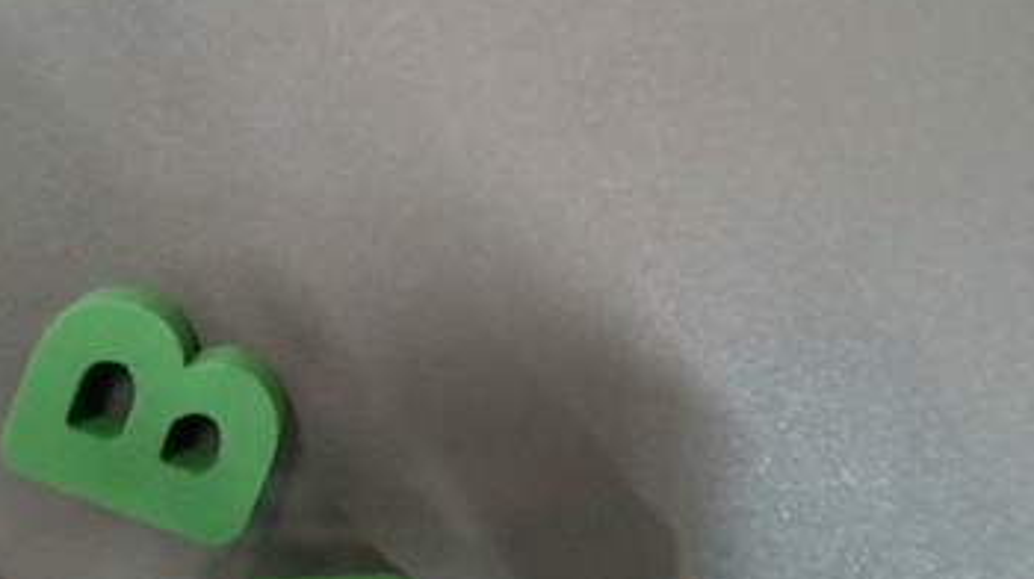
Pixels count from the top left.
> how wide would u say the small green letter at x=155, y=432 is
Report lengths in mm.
31 mm.
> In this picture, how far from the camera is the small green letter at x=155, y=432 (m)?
0.136 m.
